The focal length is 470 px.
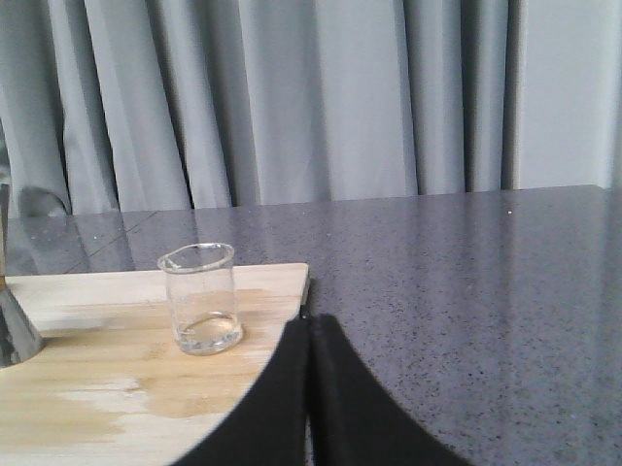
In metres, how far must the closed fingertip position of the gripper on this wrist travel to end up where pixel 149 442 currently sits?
0.16

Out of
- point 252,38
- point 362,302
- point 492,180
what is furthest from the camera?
point 492,180

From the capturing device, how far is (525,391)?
0.27m

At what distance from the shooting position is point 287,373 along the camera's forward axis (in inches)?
3.44

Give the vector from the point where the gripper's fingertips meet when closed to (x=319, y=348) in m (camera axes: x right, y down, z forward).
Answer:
(0.000, -0.006, -0.021)

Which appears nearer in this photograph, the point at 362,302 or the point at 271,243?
the point at 362,302

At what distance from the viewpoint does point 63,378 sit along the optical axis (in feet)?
0.97

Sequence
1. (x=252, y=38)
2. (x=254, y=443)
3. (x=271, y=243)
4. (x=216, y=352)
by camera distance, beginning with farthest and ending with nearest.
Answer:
(x=252, y=38) → (x=271, y=243) → (x=216, y=352) → (x=254, y=443)

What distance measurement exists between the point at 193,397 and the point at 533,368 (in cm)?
20.3

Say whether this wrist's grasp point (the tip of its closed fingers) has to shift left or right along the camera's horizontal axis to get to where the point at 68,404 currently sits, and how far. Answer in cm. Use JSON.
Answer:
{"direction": "left", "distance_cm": 13.9}

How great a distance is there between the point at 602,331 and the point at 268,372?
31.8cm

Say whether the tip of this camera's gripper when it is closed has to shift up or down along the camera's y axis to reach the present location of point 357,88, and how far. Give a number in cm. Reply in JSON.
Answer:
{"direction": "up", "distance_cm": 23.1}

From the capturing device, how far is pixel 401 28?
0.67 metres

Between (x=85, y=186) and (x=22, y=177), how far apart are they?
3.62 inches

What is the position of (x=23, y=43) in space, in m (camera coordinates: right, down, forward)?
(-0.442, -0.273, 0.728)

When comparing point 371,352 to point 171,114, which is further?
point 171,114

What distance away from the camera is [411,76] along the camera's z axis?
70.3 centimetres

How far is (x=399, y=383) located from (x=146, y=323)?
0.629 feet

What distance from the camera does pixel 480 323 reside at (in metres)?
0.35

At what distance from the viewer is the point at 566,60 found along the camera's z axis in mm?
661

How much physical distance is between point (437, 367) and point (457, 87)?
50.2cm

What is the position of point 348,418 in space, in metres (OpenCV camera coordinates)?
(0.005, 0.030, 0.073)

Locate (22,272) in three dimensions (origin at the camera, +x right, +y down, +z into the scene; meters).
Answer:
(-0.330, 0.056, 0.544)

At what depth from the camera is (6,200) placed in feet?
0.98

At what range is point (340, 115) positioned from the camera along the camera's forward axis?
729 mm

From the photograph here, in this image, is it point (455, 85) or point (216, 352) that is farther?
point (455, 85)

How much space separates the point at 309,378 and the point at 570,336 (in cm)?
29.5
